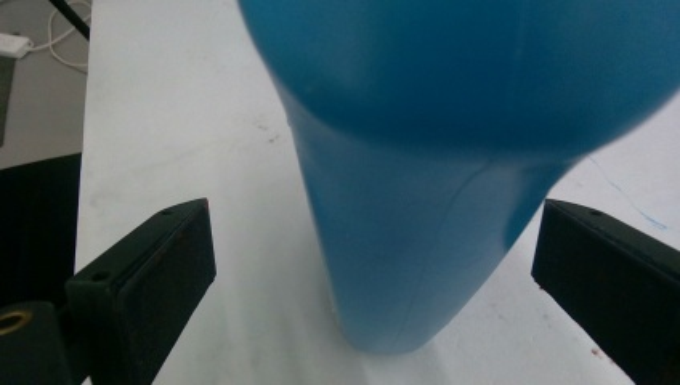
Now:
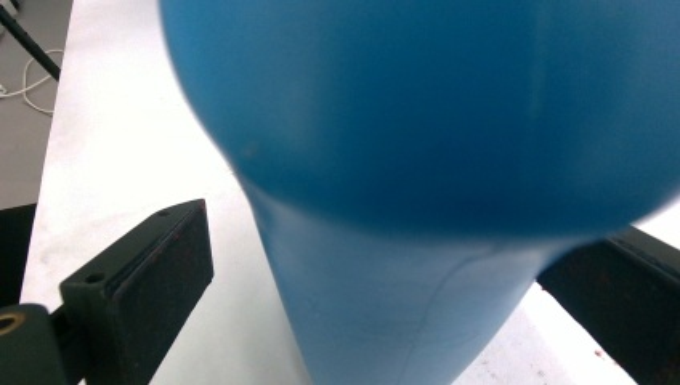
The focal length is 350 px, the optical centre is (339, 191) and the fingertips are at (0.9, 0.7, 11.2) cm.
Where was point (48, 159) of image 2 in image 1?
[88, 111]
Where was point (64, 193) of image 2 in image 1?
[106, 143]
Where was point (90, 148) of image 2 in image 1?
[125, 100]
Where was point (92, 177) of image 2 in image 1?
[129, 128]
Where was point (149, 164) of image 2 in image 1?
[180, 116]
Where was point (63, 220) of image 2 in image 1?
[107, 167]
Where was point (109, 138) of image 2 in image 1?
[142, 91]
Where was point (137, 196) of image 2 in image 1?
[170, 146]
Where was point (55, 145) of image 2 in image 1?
[92, 98]
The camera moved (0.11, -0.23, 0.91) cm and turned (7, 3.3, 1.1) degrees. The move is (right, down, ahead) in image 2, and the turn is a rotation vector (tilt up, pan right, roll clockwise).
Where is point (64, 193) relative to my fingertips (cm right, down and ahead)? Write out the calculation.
Same point in image 1: (106, 143)
Lens distortion: small, but the parallax is too slight for a reliable depth
Estimated depth ≈ 21.5 cm
Right of the camera ≈ -17.1 cm
Down from the camera ≈ 0.1 cm
From the fingertips = (right, down, depth) − fingertips = (-17.1, 0.1, 21.5) − (0.9, 0.7, 11.2) = (-18.0, -0.6, 10.3) cm
Between the fingers? no
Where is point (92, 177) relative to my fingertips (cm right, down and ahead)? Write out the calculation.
Same point in image 1: (129, 128)
Lens distortion: small, but the parallax is too slight for a reliable depth
Estimated depth ≈ 22.3 cm
Right of the camera ≈ -15.9 cm
Down from the camera ≈ -0.9 cm
From the fingertips = (right, down, depth) − fingertips = (-15.9, -0.9, 22.3) − (0.9, 0.7, 11.2) = (-16.8, -1.6, 11.1) cm
Between the fingers? no
